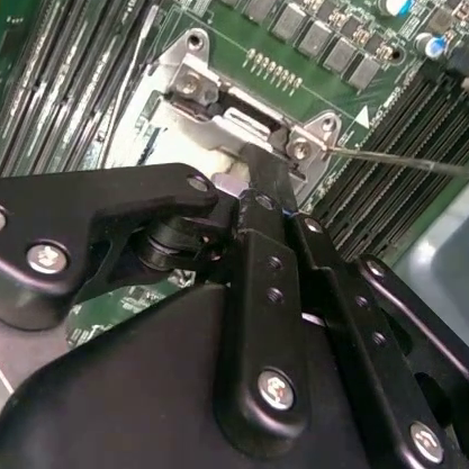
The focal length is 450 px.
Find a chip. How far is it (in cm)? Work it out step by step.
Pixel: (316, 36)
Edge pixels: (305, 54), (324, 26)
Size in the image = sqrt((324 - 305)^2 + (54 - 26)^2) = 34 px
True size ≈ 1.0 cm
Depth = focal length * true size / size in the image = 450 * 1.0 / 34 = 13.2 cm
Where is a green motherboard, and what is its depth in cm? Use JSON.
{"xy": [14, 53], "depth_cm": 14.4}
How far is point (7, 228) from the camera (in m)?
0.070
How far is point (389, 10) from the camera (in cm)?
14.2
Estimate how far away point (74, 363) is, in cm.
6.0
